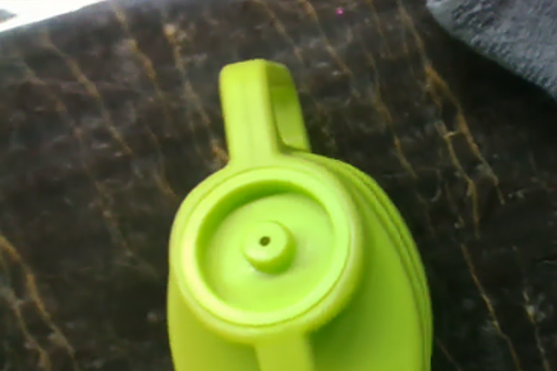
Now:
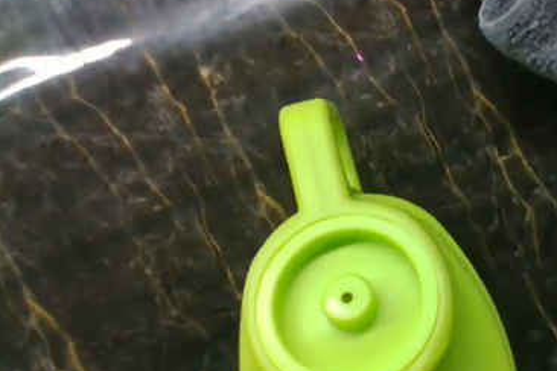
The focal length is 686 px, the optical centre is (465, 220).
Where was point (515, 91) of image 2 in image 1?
[466, 72]
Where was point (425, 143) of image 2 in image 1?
[377, 114]
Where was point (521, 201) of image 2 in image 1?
[464, 176]
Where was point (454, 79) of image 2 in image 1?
[408, 55]
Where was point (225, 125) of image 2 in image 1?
[187, 81]
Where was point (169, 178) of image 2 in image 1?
[131, 127]
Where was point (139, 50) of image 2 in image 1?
[109, 4]
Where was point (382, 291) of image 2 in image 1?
[300, 239]
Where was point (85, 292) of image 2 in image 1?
[45, 229]
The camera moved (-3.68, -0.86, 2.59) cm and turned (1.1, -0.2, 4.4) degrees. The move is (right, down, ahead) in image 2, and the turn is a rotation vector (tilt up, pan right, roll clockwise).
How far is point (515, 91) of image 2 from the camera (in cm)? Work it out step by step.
In image 1: (466, 72)
Lens distortion: small
Without the rotation = (466, 72) rotated by (-1.1, 0.2, -4.4) degrees = (458, 86)
Parallax in x = 458 - 515 = -57 px
Pixels from centre = 458 - 465 = -7 px
Depth = (focal length * move right - pixels from centre * move ahead) / parallax = (686 * (-3.68) - (-7) * 2.59) / (-57) = (-2524.48 - (-18.13)) / (-57) = -2506.35 / (-57) = 44.0 cm
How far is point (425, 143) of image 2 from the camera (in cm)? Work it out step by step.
In image 1: (377, 114)
Lens distortion: small
Without the rotation = (377, 114) rotated by (-1.1, 0.2, -4.4) degrees = (372, 134)
Parallax in x = 372 - 425 = -53 px
Pixels from centre = 372 - 465 = -93 px
Depth = (focal length * move right - pixels from centre * move ahead) / parallax = (686 * (-3.68) - (-93) * 2.59) / (-53) = (-2524.48 - (-240.87)) / (-53) = -2283.61 / (-53) = 43.1 cm
